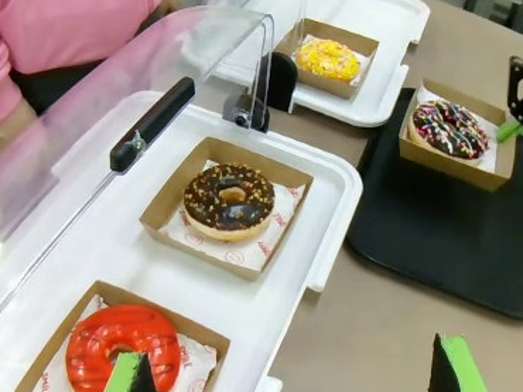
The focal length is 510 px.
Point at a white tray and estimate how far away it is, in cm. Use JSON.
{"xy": [105, 245], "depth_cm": 47.2}
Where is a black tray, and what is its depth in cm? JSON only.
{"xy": [467, 241], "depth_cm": 54.6}
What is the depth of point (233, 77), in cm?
53.2
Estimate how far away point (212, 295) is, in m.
0.456
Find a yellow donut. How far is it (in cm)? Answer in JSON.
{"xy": [322, 57], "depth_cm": 70.2}
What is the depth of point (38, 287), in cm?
43.2
